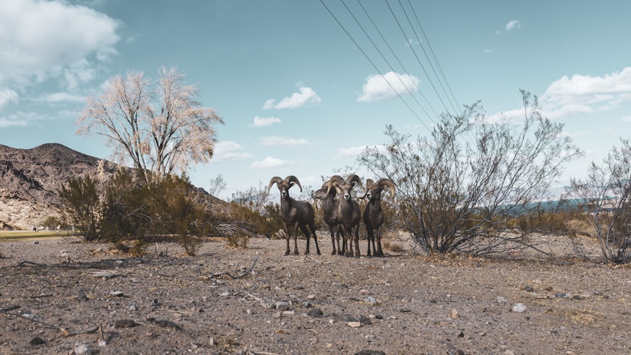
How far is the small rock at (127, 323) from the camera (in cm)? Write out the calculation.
Opposite edges: (113, 325), (137, 323)
True size ~ 23.5 cm
Size in pixels = sqrt((137 - 113)**2 + (325 - 323)**2) = 24 px
Focal length ~ 420 px
Distance from the camera = focal length * true size / size in pixels = 420 * 23.5 / 24 = 411.2 cm
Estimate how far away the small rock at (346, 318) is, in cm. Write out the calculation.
Opposite edges: (333, 318), (356, 318)
True size ~ 26.7 cm
Size in pixels = 356 - 333 = 23 px
Distance from the camera = focal length * true size / size in pixels = 420 * 26.7 / 23 = 487.6 cm
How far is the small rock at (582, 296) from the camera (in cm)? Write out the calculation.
Opposite edges: (572, 298), (590, 294)
True size ~ 31.5 cm
Size in pixels = sqrt((590 - 572)**2 + (298 - 294)**2) = 18 px
Distance from the camera = focal length * true size / size in pixels = 420 * 31.5 / 18 = 735.0 cm
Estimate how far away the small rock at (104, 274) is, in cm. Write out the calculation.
Opposite edges: (91, 273), (116, 274)
True size ~ 40.3 cm
Size in pixels = sqrt((116 - 91)**2 + (274 - 273)**2) = 25 px
Distance from the camera = focal length * true size / size in pixels = 420 * 40.3 / 25 = 677.0 cm
